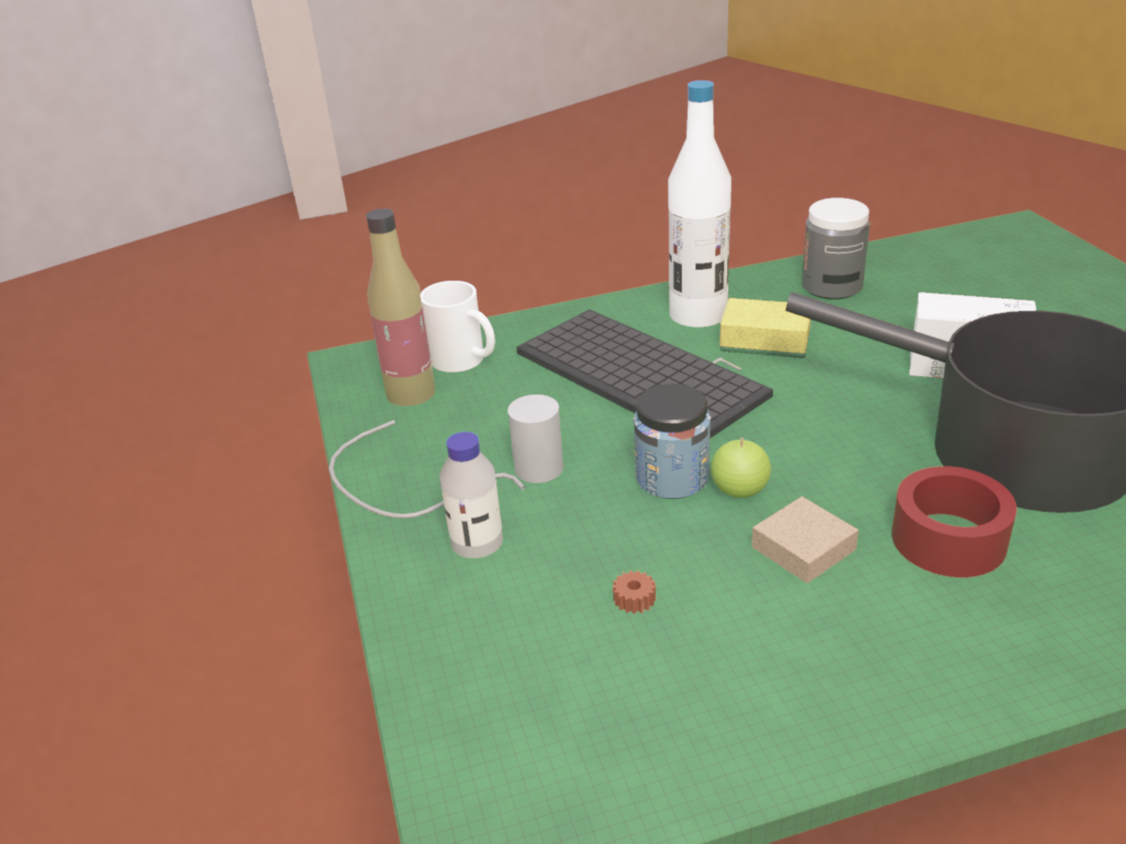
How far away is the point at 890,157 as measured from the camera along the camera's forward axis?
11.378 feet

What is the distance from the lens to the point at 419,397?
1.232 meters

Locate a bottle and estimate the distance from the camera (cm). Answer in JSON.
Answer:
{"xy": [397, 317], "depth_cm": 116.7}

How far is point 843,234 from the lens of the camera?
52.21 inches

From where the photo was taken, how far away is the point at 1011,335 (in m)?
1.112

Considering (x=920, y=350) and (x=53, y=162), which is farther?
(x=53, y=162)

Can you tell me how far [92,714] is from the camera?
1682 mm

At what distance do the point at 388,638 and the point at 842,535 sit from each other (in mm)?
423

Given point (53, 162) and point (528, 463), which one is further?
point (53, 162)

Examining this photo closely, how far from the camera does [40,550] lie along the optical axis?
6.686ft

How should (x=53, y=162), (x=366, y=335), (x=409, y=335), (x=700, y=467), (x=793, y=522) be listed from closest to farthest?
1. (x=793, y=522)
2. (x=700, y=467)
3. (x=409, y=335)
4. (x=366, y=335)
5. (x=53, y=162)

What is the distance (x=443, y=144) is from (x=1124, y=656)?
3365 mm

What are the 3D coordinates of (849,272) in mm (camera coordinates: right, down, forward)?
(374, -195, 1356)

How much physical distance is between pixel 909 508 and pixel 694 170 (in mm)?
505

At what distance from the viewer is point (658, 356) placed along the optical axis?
1.258 metres

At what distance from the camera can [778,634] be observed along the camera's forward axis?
0.895 meters

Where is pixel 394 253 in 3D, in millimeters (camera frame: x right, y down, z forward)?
(-185, -185, 1144)

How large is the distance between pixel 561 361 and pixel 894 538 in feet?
1.525
